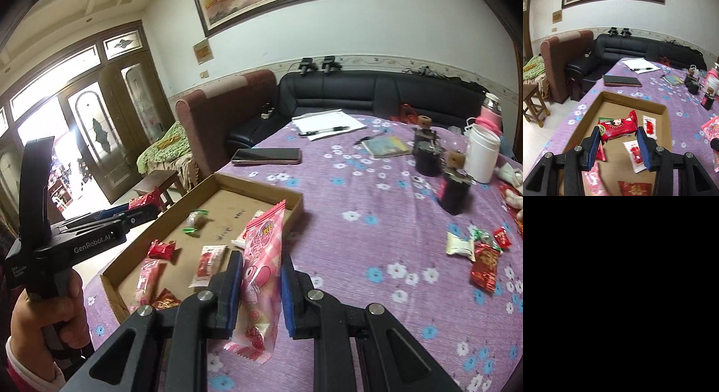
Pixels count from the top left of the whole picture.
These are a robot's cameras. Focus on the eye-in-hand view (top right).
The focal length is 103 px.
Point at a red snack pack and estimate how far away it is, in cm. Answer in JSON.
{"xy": [618, 127], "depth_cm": 11.2}
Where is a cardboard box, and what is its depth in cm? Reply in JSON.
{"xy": [633, 101], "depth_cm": 30.3}
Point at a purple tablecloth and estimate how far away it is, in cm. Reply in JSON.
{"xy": [683, 107], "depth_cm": 33.9}
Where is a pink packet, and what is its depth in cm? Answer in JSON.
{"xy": [594, 185], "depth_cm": 13.2}
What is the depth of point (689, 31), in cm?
108.3
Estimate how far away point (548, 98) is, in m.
1.262
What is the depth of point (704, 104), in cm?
33.4
